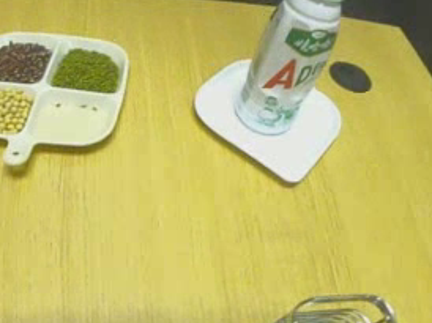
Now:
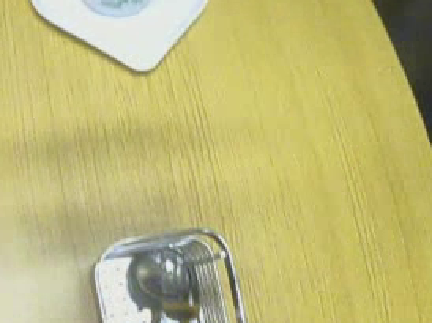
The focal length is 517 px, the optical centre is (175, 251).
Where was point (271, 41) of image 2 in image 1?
[391, 166]
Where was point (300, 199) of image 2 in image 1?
[420, 298]
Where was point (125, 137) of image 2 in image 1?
[277, 235]
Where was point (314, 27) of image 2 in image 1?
[423, 156]
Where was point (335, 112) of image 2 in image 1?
out of view
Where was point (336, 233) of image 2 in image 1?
out of view
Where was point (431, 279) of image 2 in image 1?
out of view
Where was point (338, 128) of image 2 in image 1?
out of view
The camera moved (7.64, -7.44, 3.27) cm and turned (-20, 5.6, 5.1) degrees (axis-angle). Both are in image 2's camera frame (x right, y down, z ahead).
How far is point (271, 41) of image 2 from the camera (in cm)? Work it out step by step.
In image 1: (391, 166)
Lens distortion: too large to triangulate
Depth ≈ 42.6 cm
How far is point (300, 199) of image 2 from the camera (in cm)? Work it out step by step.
In image 1: (420, 298)
Lens distortion: too large to triangulate
Depth ≈ 40.8 cm
